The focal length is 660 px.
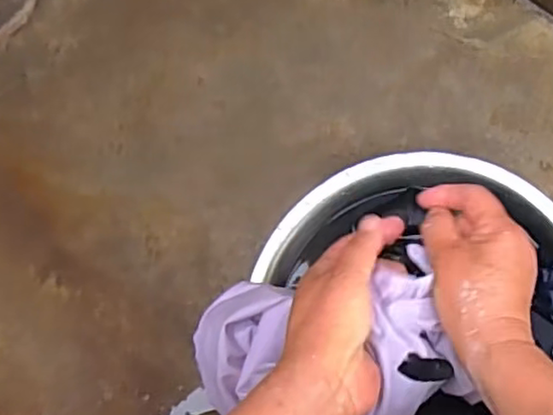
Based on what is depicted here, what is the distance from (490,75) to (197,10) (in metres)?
0.364

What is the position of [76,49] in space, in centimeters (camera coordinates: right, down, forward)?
(-23.0, -18.9, 83.2)

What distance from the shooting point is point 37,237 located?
2.577 feet

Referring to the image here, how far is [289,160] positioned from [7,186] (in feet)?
1.027

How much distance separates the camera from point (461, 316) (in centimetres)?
38.1

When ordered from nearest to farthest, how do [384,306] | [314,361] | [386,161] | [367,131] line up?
[314,361] → [384,306] → [386,161] → [367,131]

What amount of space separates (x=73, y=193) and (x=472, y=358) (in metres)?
0.546

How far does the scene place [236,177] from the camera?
769 mm

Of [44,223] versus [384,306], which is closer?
[384,306]

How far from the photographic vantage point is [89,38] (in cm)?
83.2

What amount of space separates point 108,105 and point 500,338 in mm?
579

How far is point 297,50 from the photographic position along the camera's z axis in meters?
0.802

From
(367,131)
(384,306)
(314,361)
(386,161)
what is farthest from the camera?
(367,131)

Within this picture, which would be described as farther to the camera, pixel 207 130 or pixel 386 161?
pixel 207 130

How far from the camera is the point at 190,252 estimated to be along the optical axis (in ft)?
2.489

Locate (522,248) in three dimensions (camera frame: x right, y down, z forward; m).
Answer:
(0.154, 0.026, 0.392)

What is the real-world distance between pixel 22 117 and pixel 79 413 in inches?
13.47

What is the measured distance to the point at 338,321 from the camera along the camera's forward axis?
1.198 ft

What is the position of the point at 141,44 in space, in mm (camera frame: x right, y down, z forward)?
(-154, -195, 818)

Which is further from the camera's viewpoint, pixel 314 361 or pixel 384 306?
pixel 384 306

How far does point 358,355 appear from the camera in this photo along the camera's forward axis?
36.5 cm

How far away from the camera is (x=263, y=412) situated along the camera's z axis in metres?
0.342

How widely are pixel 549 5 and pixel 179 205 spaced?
0.497m
